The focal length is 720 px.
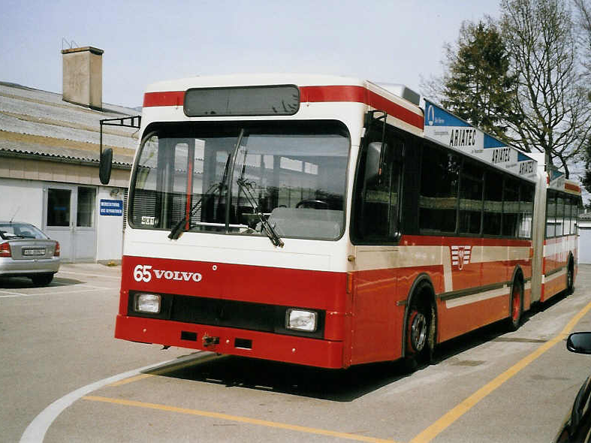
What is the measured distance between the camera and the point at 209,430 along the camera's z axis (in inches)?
221

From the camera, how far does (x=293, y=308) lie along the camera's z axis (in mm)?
6490

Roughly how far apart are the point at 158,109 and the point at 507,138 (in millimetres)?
19575

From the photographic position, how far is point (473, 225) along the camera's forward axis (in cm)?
1028

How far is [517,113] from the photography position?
22.0 meters

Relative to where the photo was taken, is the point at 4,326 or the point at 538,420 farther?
the point at 4,326

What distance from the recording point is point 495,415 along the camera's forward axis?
6.43 meters

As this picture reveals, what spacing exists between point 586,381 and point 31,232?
16.6 meters

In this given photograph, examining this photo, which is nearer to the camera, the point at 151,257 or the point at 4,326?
the point at 151,257

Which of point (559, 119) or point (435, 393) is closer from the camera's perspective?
point (435, 393)

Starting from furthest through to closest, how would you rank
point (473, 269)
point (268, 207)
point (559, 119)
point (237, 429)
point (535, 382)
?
1. point (559, 119)
2. point (473, 269)
3. point (535, 382)
4. point (268, 207)
5. point (237, 429)

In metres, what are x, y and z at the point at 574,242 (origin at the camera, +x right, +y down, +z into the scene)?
(7.94, 0.61, 20.41)

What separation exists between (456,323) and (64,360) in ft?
16.4

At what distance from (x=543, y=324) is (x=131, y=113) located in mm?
20655

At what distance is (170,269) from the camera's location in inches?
278

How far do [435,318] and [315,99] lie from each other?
341 cm

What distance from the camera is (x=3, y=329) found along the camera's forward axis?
11.0 m

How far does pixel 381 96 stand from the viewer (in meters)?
7.06

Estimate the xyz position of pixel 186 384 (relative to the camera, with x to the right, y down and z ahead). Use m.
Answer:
(-1.10, 1.64, 7.30)

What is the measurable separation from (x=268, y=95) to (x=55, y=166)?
1873cm

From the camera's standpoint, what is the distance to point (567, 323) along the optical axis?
14.0m

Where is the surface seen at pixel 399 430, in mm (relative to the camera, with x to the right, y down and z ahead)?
(836, 1688, 5802)

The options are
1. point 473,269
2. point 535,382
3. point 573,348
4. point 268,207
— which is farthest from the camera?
point 473,269
